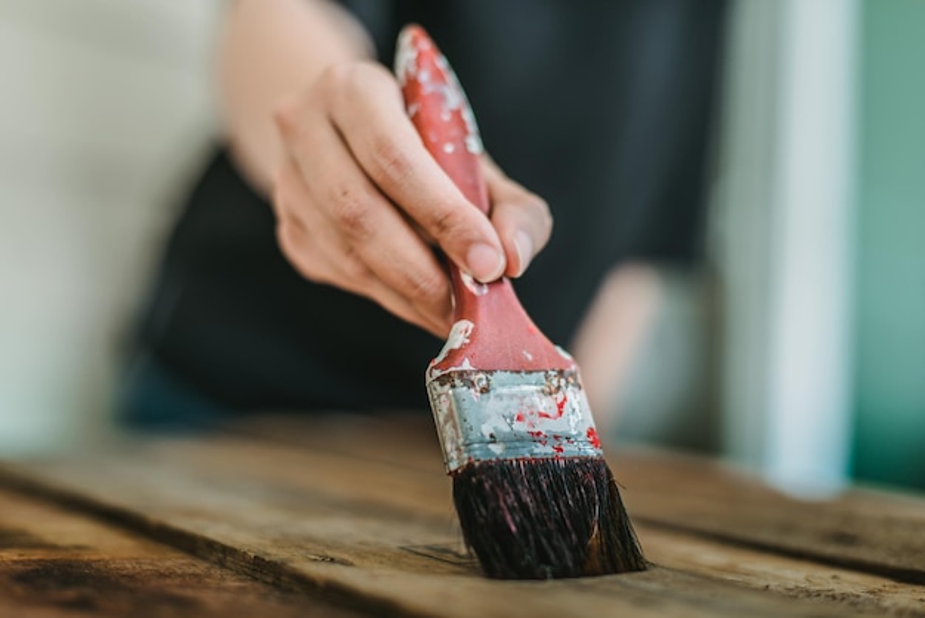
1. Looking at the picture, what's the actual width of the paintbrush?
4.6cm
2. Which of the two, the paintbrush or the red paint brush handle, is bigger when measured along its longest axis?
the paintbrush
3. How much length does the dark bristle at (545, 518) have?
5.7cm
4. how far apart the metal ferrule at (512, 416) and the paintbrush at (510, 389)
0.9cm
